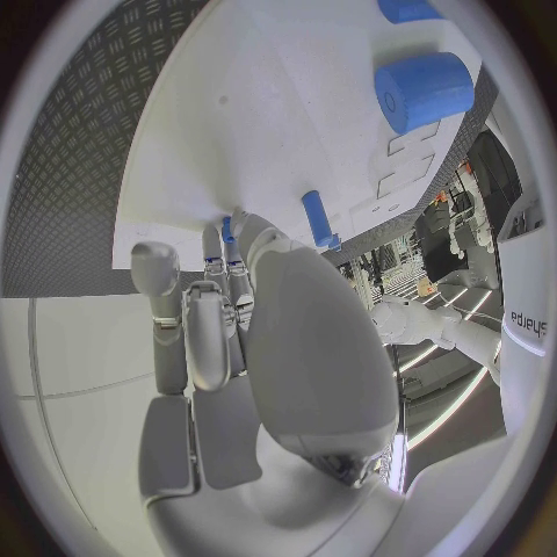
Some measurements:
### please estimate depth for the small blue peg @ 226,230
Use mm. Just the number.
123

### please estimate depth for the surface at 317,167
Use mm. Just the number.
111

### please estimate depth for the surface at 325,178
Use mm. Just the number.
125

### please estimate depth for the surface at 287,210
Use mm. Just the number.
159

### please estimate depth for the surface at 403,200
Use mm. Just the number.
197

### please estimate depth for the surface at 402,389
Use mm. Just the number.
502

